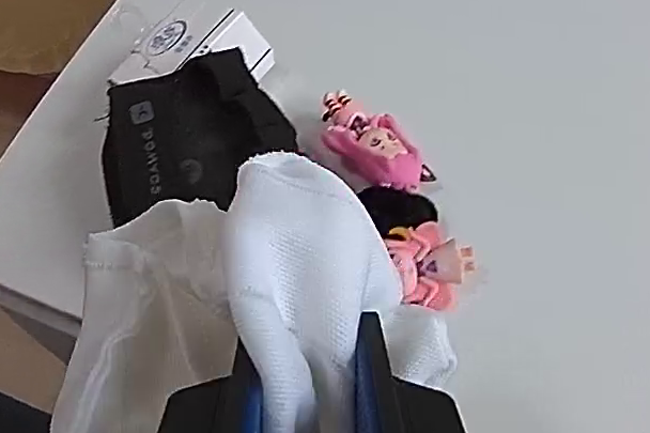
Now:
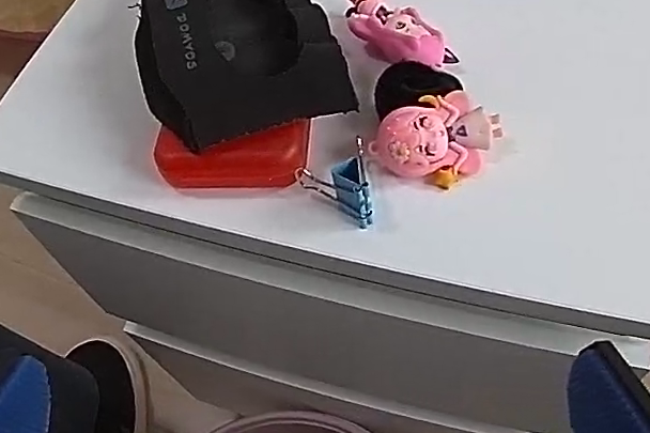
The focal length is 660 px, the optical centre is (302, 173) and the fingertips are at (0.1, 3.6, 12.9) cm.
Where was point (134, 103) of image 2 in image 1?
[101, 218]
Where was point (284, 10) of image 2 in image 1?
[252, 130]
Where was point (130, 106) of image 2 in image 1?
[98, 220]
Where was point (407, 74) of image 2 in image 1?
[380, 198]
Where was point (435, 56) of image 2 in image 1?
[410, 176]
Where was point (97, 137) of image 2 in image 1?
[66, 244]
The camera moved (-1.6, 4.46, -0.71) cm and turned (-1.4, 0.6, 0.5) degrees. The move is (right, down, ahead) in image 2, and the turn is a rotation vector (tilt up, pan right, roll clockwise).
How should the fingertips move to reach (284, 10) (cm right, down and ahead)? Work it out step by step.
Same point in image 1: (252, 130)
Lens distortion: small
Corrected for the turn = (252, 130) rotated by (1.4, -0.6, -0.5) degrees = (244, 114)
Parallax in y = 114 − 10 = 104 px
Pixels from centre = 114 − 173 = -59 px
Depth = (focal length × move down − pixels from centre × move ahead) / parallax = (660 × 4.46 − (-59) × (-0.71)) / 104 = (2943.6 − 41.89) / 104 = 2901.71 / 104 = 27.9 cm
Right of the camera ≈ -0.8 cm
Down from the camera ≈ -7.1 cm
Offset = (right, down, depth) − fingertips = (-0.8, -7.1, 27.9) − (0.1, 3.6, 12.9) = (-0.9, -10.7, 15.0) cm
Would closing now pinch that exact spot? no
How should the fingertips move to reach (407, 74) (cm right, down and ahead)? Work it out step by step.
Same point in image 1: (380, 198)
Lens distortion: small
Corrected for the turn = (380, 198) rotated by (1.4, -0.6, -0.5) degrees = (373, 181)
Parallax in y = 181 − 74 = 107 px
Pixels from centre = 181 − 173 = 8 px
Depth = (focal length × move down − pixels from centre × move ahead) / parallax = (660 × 4.46 − 8 × (-0.71)) / 107 = (2943.6 − (-5.68)) / 107 = 2949.28 / 107 = 27.6 cm
Right of the camera = (x − centre x) × depth / focal length = (407 − 302) × 27.6 / 660 = 4.4 cm
Down from the camera = (y − centre y) × depth / focal length = (74 − 173) × 27.6 / 660 = -4.1 cm
Offset = (right, down, depth) − fingertips = (4.4, -4.1, 27.6) − (0.1, 3.6, 12.9) = (4.3, -7.7, 14.7) cm
Would closing now pinch that exact spot? no
